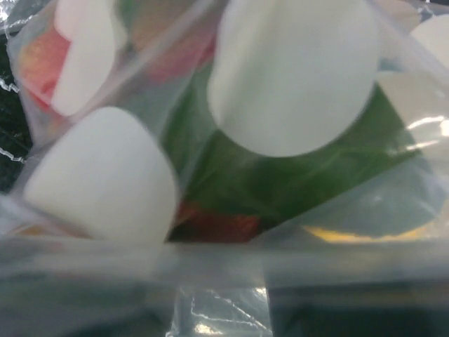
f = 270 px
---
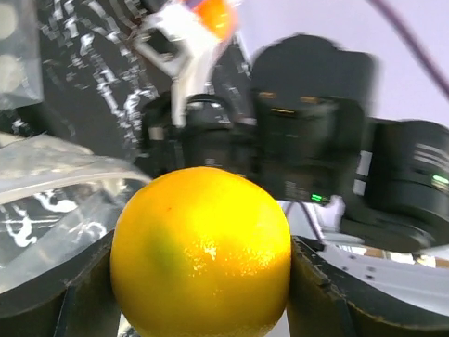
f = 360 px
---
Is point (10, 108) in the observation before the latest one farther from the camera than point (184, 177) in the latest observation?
yes
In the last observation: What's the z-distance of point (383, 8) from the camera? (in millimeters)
roughly 539 mm
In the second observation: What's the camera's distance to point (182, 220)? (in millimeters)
roughly 104 mm
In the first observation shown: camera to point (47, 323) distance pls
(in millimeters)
roughly 40 mm
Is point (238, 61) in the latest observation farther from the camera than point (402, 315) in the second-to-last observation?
yes
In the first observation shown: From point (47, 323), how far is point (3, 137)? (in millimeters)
roughly 147 mm
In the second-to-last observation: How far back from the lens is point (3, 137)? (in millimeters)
roughly 145 mm
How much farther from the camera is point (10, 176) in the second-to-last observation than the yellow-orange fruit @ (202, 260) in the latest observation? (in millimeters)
51 mm
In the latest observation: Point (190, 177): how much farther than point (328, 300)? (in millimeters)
roughly 38 mm
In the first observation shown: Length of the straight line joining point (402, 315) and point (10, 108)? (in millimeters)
roughly 181 mm
